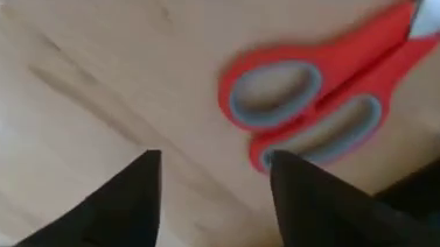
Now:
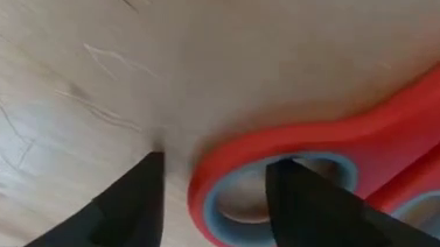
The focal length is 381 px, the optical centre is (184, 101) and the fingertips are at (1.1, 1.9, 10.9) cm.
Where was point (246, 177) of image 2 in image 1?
[258, 77]
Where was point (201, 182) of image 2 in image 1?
[226, 80]
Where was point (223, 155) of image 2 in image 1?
[241, 63]
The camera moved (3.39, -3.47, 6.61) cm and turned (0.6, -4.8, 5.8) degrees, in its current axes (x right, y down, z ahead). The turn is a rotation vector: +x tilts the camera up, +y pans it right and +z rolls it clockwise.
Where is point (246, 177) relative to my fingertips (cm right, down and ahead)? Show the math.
Match in image 1: (258, 77)
Lens distortion: small
Corrected for the turn = (258, 77) rotated by (-0.6, 4.8, -5.8) degrees = (289, 71)
Disparity in y = 71 - 177 = -106 px
Pixels from centre = 71 - 101 = -30 px
Depth = (focal length × move down - pixels from centre × move ahead) / disparity = (381 × (-3.47) - (-30) × 6.61) / (-106) = (-1322.07 - (-198.3)) / (-106) = -1123.77 / (-106) = 10.6 cm
Right of the camera = (x - centre x) × depth / focal length = (246 - 184) × 10.6 / 381 = 1.7 cm
Down from the camera = (y - centre y) × depth / focal length = (177 - 101) × 10.6 / 381 = 2.1 cm
Offset = (right, down, depth) - fingertips = (1.7, 2.1, 10.6) - (1.1, 1.9, 10.9) = (0.6, 0.2, -0.3) cm
If I closed now, would that point be between the fingertips? yes
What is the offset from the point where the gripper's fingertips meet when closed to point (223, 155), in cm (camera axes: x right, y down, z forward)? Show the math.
Match in image 1: (241, 63)
Lens distortion: small
Corrected for the turn = (241, 63) rotated by (-0.6, 4.8, -5.8) degrees = (270, 59)
Disparity in y = 59 - 155 = -96 px
Pixels from centre = 59 - 101 = -42 px
Depth = (focal length × move down - pixels from centre × move ahead) / disparity = (381 × (-3.47) - (-42) × 6.61) / (-96) = (-1322.07 - (-277.62)) / (-96) = -1044.45 / (-96) = 10.9 cm
Right of the camera = (x - centre x) × depth / focal length = (223 - 184) × 10.9 / 381 = 1.1 cm
Down from the camera = (y - centre y) × depth / focal length = (155 - 101) × 10.9 / 381 = 1.5 cm
Offset = (right, down, depth) - fingertips = (1.1, 1.5, 10.9) - (1.1, 1.9, 10.9) = (0.0, -0.4, 0.0) cm
If I closed now, would that point be between the fingertips? yes
